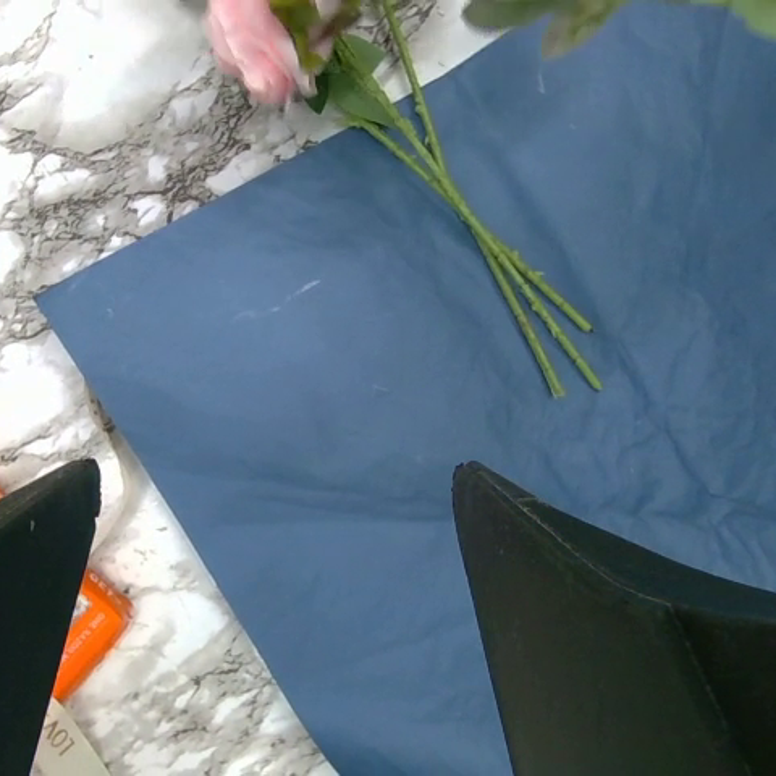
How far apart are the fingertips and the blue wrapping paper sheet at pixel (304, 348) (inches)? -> The fingertips are 8.6 inches from the blue wrapping paper sheet.
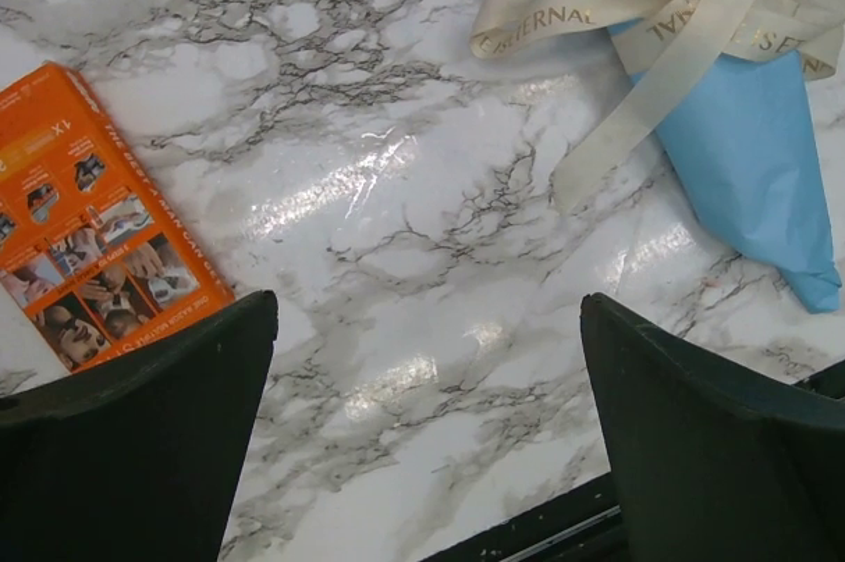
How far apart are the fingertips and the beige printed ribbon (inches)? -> The fingertips are 9.7 inches from the beige printed ribbon.
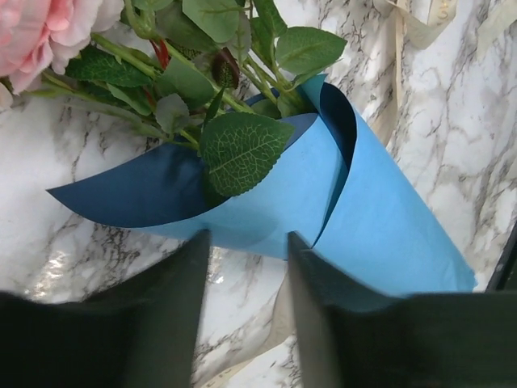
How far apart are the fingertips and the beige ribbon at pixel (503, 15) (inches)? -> The fingertips are 16.2 inches from the beige ribbon at pixel (503, 15).
